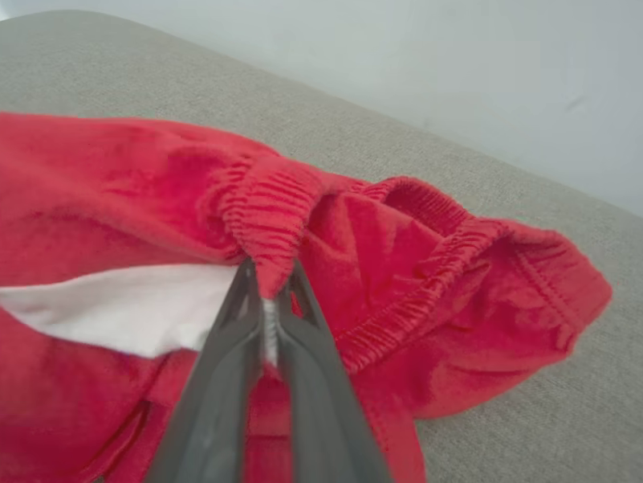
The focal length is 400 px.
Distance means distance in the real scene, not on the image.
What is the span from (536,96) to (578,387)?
31.9 cm

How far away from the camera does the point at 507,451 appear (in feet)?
0.423

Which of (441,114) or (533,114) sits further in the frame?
(441,114)

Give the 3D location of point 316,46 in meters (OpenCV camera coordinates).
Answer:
(-0.005, -0.231, 0.470)

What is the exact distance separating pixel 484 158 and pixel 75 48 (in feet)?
1.203

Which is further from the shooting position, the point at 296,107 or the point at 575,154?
the point at 575,154

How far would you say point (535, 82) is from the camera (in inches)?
14.81

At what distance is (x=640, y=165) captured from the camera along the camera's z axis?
1.203 feet

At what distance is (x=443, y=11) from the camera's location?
0.383 m

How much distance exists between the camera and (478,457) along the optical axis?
127 millimetres

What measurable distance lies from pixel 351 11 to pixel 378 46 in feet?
0.153

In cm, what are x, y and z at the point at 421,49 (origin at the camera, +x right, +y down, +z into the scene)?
(10.2, -19.5, 41.2)

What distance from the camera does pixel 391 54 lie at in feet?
1.411

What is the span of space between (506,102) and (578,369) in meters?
0.317

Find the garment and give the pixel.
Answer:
(267, 220)

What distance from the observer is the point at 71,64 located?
1.064 feet

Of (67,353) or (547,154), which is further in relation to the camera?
(547,154)

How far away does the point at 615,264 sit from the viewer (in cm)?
19.8
